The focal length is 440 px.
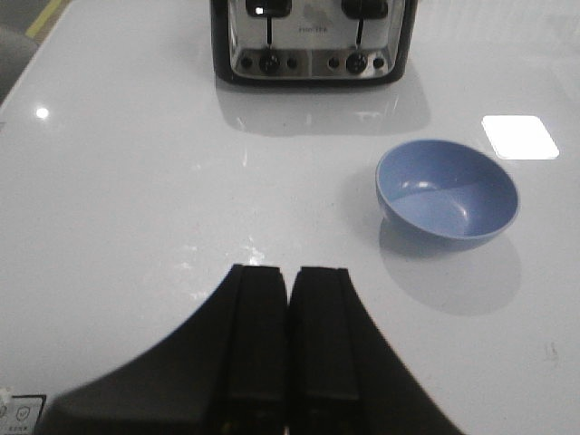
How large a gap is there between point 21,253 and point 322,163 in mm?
326

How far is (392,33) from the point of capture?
0.57 meters

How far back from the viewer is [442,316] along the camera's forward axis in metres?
0.40

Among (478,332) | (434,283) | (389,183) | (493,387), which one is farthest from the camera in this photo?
(389,183)

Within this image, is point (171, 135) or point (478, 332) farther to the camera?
point (171, 135)

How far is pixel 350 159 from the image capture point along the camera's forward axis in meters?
0.53

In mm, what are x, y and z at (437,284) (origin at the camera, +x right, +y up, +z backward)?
(138, -82, -420)

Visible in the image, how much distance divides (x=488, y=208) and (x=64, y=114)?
518mm

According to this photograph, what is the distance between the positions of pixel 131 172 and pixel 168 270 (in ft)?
0.48

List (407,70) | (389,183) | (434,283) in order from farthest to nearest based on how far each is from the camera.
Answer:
1. (407,70)
2. (389,183)
3. (434,283)

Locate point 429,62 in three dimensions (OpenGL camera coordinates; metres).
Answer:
(0.211, 0.206, -0.682)

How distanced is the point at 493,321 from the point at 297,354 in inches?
14.44

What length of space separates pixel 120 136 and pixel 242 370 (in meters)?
0.52

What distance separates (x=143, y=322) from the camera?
0.39m

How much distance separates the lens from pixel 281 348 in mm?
85

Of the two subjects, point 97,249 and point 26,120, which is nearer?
point 97,249

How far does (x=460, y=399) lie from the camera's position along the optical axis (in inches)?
13.86

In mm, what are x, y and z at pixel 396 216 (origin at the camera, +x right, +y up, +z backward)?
(97, -17, -409)

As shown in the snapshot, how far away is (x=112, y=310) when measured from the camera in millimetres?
394

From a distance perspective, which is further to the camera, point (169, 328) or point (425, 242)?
point (425, 242)

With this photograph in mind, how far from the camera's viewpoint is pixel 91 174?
0.51 meters

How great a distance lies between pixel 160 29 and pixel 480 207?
1.856 ft

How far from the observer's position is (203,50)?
691 millimetres
